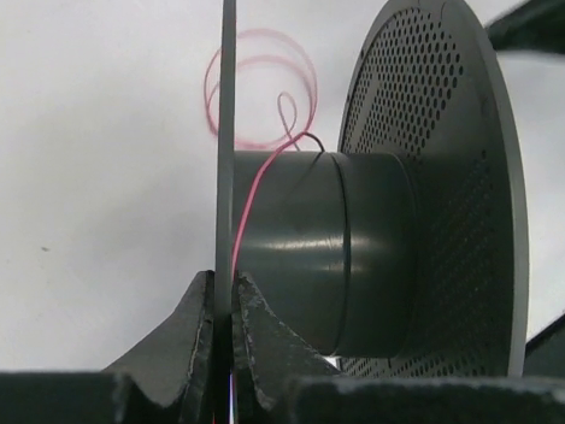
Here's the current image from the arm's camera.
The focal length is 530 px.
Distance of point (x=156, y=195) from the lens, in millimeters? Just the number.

413

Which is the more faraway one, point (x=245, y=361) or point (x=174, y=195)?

point (x=174, y=195)

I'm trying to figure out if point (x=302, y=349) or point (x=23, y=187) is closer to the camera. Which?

point (x=302, y=349)

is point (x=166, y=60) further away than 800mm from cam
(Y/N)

N

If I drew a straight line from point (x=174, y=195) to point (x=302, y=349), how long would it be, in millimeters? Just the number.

340

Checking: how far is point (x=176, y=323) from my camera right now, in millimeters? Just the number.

98

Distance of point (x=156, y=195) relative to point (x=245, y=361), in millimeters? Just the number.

346

